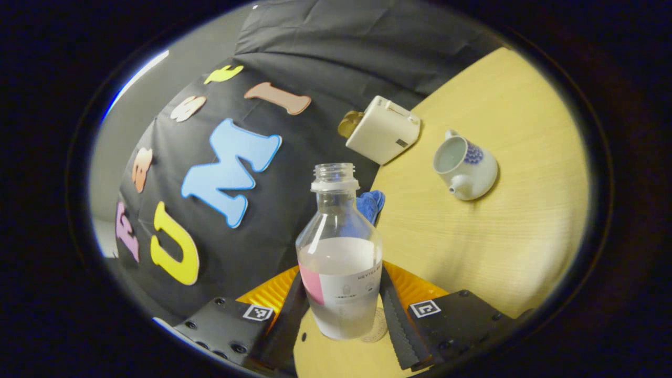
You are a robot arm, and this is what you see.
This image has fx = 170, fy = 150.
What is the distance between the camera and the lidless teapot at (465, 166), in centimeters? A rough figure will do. 15
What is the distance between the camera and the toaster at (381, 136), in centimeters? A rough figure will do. 44
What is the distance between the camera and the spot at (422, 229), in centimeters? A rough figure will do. 26
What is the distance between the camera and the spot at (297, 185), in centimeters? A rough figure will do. 57
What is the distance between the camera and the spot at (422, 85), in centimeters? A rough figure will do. 49
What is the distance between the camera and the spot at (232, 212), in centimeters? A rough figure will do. 50
